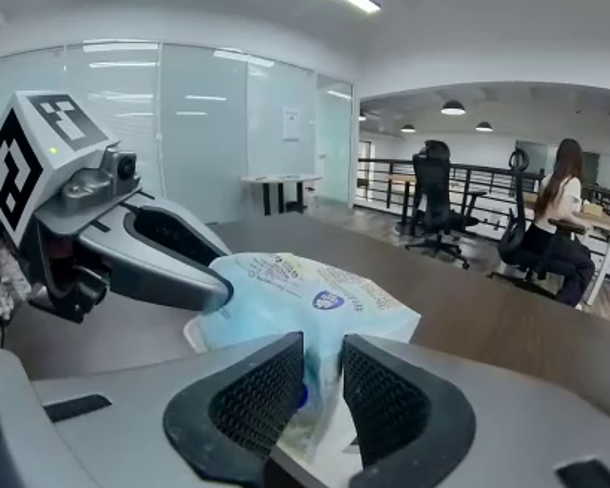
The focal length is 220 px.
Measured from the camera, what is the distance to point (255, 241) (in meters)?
0.628

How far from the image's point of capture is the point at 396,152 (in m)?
5.769

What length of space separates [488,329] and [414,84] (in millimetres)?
3785

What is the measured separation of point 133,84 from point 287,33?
84.51 inches

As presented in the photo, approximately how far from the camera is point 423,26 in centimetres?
222.6

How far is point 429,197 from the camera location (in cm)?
178.9

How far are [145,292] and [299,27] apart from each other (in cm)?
392.5

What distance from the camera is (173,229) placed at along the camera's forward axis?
0.605ft

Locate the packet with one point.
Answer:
(310, 295)

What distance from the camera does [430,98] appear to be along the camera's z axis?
3.992 m

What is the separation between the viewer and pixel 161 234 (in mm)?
183

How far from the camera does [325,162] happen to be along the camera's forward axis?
3644mm

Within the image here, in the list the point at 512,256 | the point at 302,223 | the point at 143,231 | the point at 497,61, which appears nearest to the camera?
the point at 143,231

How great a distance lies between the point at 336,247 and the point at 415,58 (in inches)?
148.87

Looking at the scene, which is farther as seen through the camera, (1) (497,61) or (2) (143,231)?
(1) (497,61)

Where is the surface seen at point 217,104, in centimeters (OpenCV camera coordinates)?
(-107.4, -164.4, 233.9)

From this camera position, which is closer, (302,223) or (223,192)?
(302,223)

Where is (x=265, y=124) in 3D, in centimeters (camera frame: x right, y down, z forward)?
(-55.3, -160.3, 277.7)
